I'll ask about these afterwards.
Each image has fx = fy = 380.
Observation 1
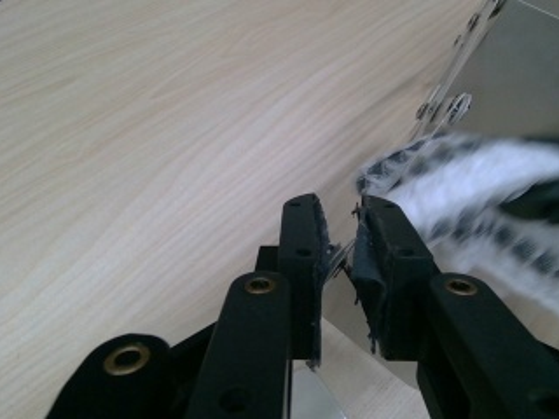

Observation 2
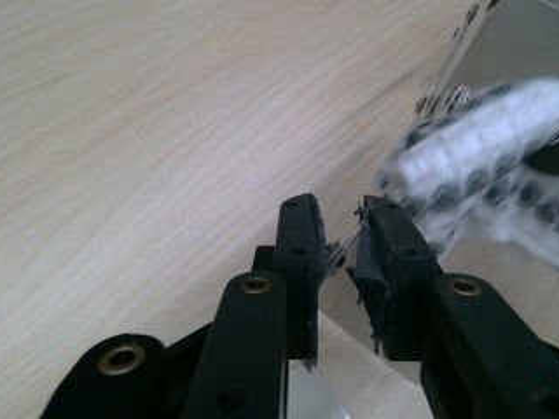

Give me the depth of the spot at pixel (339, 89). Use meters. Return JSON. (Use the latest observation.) {"estimate_m": 0.322}
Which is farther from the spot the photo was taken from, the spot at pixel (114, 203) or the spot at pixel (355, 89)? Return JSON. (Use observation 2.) {"estimate": "spot at pixel (355, 89)"}
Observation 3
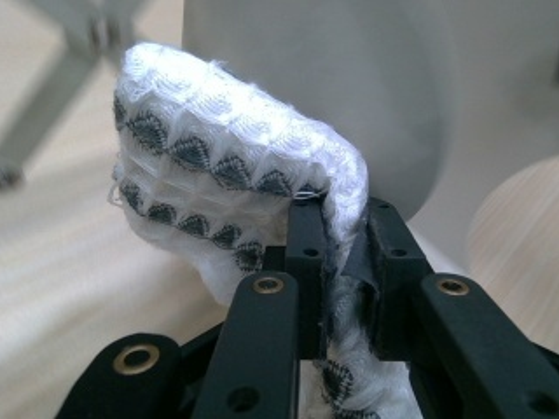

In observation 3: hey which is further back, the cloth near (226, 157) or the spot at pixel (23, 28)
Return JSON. {"estimate": "spot at pixel (23, 28)"}
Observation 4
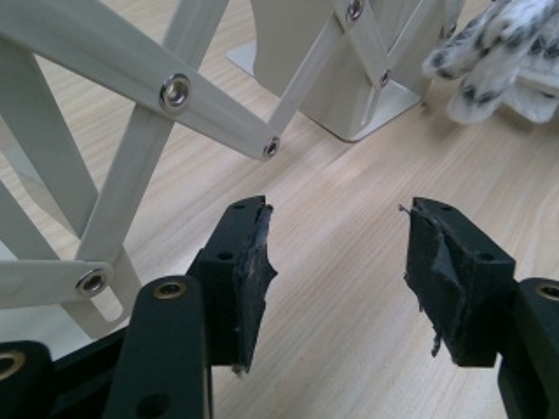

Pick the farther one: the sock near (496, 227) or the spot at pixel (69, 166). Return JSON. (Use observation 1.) {"estimate": "spot at pixel (69, 166)"}
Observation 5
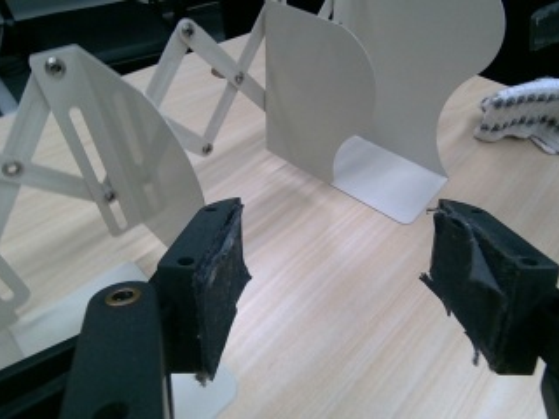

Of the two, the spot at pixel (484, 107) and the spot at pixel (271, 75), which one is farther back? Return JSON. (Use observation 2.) {"estimate": "spot at pixel (271, 75)"}
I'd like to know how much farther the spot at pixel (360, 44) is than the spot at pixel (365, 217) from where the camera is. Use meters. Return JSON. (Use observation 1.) {"estimate_m": 0.234}
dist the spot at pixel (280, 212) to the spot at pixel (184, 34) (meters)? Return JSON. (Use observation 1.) {"estimate_m": 0.194}
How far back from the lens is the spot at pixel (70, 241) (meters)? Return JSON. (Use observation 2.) {"estimate_m": 0.264}
